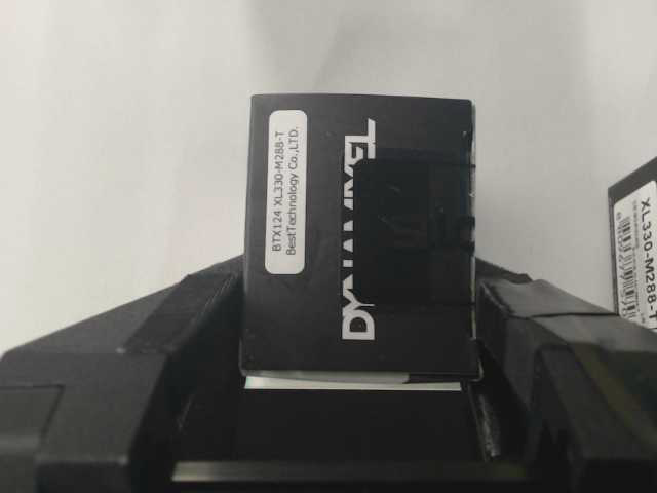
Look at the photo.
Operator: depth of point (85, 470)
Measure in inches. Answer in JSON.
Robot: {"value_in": 2.6}
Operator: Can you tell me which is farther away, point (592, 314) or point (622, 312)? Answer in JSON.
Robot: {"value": "point (622, 312)"}
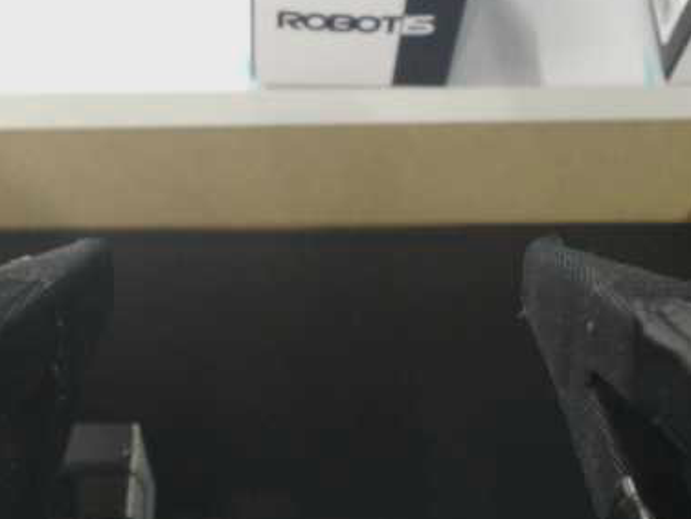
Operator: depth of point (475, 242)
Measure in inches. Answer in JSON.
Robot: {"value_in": 15.8}
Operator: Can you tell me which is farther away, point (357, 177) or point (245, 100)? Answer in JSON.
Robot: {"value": "point (357, 177)"}
